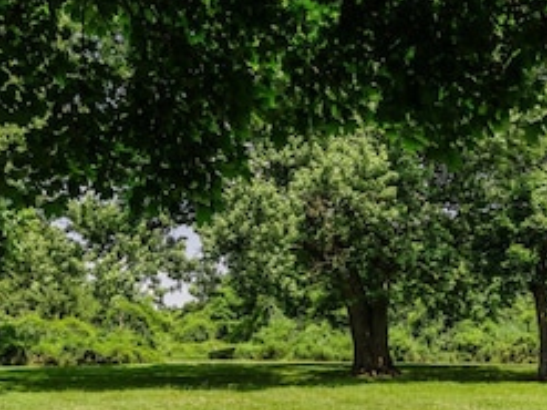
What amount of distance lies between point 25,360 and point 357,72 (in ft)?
116

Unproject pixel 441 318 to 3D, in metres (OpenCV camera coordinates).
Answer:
(9.67, 6.49, 39.71)

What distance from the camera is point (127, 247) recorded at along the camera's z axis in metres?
47.4

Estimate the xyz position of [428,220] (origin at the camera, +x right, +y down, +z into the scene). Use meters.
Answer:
(5.41, 0.55, 24.20)

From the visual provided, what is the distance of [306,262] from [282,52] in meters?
19.0

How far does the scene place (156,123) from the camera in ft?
19.1

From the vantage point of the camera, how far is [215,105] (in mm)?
5762

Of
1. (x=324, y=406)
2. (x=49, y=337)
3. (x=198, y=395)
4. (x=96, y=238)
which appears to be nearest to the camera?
(x=324, y=406)

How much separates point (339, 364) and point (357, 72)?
29.7m

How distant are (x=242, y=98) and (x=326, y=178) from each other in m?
17.6

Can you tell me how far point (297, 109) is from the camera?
19.9 ft

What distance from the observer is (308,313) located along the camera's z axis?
27.7m

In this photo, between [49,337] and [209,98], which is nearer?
[209,98]

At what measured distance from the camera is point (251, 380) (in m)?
25.5

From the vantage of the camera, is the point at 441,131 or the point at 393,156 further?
the point at 393,156

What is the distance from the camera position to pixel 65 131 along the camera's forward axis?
5.67m

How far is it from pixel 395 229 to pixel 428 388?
543cm

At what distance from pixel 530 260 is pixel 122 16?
813 inches

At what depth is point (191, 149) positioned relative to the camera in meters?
5.94

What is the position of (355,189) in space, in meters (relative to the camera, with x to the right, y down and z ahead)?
(2.74, -0.50, 23.19)

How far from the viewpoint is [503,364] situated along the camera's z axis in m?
35.3

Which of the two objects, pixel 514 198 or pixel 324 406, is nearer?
pixel 324 406

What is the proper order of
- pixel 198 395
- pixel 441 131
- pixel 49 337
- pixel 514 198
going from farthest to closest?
pixel 49 337 → pixel 514 198 → pixel 198 395 → pixel 441 131
